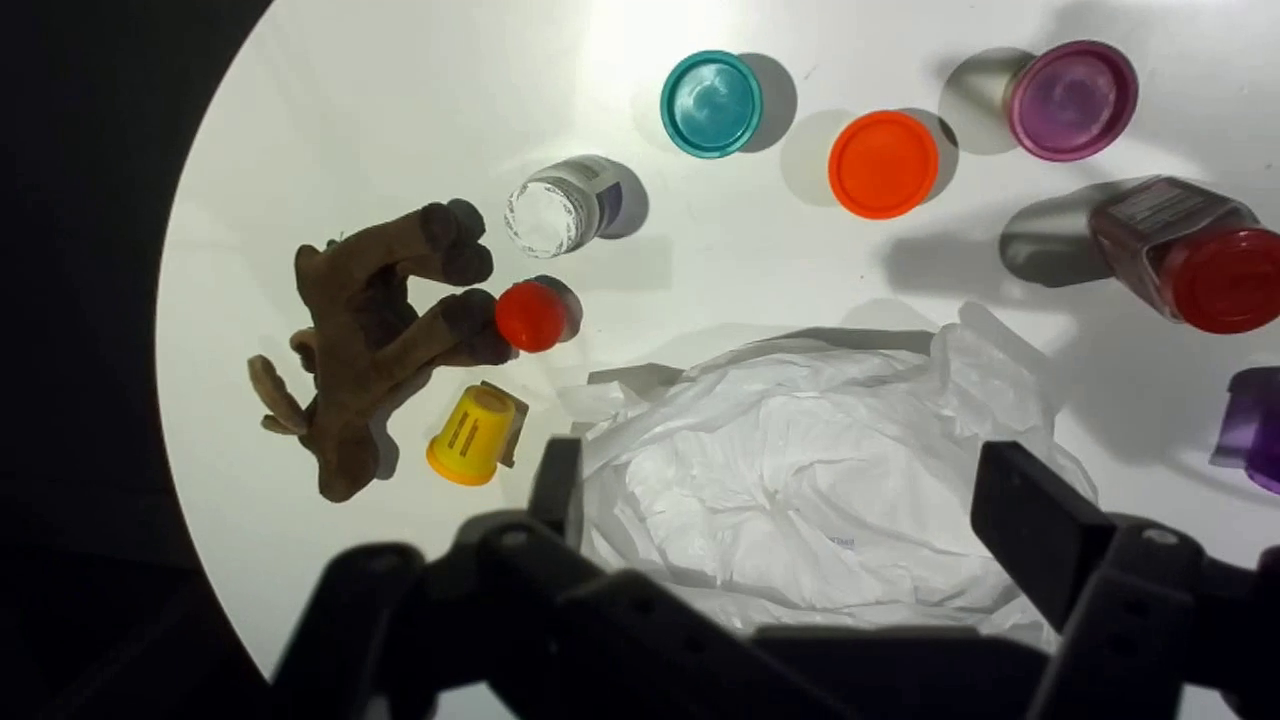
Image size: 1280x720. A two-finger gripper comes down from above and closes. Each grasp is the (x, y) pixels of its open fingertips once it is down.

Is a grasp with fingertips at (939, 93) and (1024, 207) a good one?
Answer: No

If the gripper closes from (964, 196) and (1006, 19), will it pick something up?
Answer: No

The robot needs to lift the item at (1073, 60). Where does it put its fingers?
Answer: [[1020, 172], [1098, 18]]

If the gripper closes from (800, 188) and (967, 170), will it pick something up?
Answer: Yes

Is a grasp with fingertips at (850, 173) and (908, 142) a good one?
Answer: No

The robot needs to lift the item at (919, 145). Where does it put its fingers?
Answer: [[812, 185], [951, 128]]

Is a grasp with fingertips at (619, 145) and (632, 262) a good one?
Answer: No

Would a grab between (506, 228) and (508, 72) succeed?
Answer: No

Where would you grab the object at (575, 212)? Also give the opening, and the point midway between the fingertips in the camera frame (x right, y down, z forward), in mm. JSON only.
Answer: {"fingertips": [[530, 153], [596, 259]], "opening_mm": 65, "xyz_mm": [-43, -85, 398]}

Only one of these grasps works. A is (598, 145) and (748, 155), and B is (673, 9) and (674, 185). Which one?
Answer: B

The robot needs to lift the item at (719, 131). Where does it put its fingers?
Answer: [[687, 36], [748, 164]]

